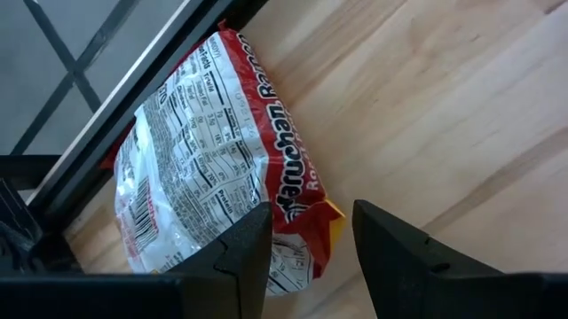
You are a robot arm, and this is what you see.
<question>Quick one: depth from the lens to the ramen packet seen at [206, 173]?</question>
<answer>I'd estimate 12.2 centimetres.</answer>
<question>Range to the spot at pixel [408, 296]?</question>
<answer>I'd estimate 6.6 centimetres.</answer>
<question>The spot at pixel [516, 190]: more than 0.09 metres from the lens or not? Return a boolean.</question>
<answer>true</answer>
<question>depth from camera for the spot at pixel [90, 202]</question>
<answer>Somewhere near 19.6 centimetres.</answer>
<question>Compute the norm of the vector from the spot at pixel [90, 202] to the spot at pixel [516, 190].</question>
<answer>My estimate is 24.2 centimetres.</answer>
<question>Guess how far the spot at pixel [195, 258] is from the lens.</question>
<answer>That's 6.4 centimetres.</answer>
